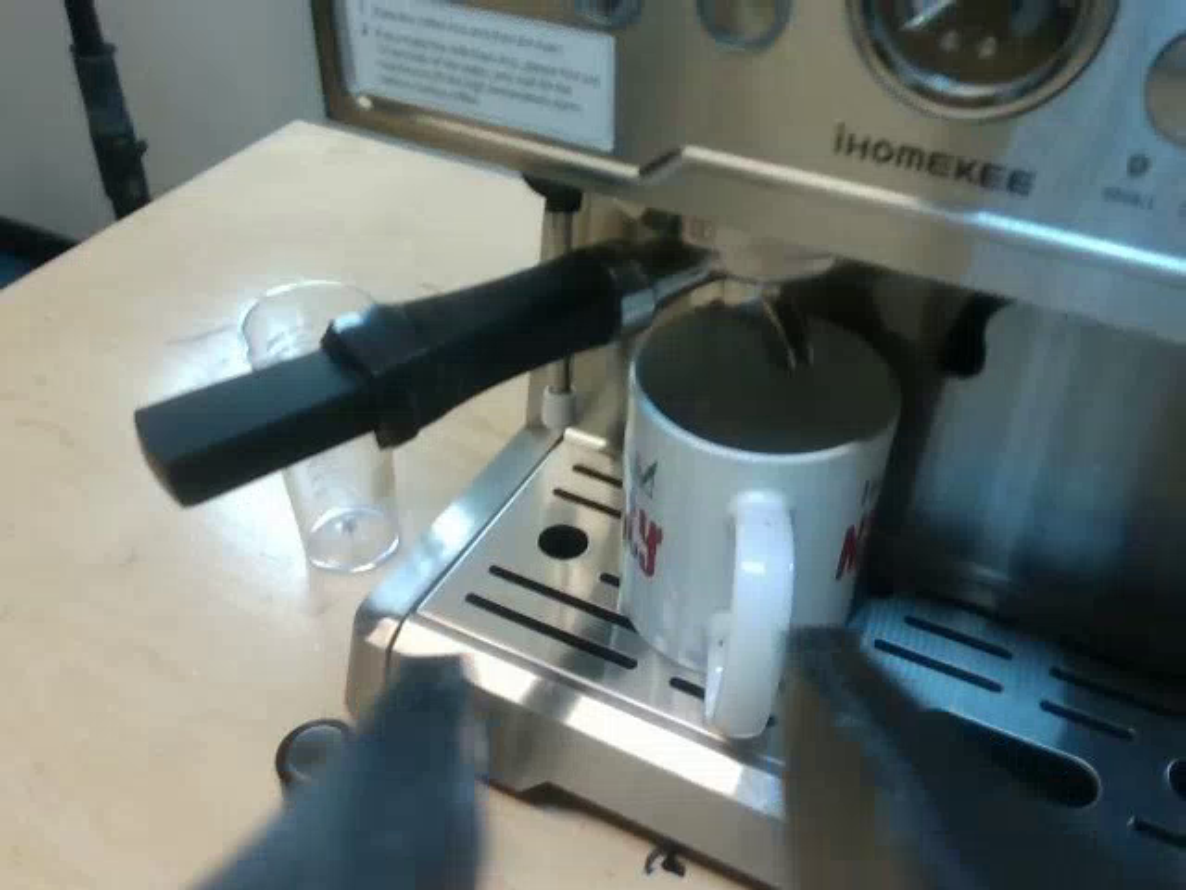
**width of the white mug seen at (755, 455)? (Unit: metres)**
0.072 m

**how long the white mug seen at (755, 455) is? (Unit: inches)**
4.4 in

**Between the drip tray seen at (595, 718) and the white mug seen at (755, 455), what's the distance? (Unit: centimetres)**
10.5 cm

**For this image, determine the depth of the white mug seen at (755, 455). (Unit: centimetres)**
30.9 cm

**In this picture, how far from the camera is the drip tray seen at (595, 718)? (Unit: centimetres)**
35.6 cm

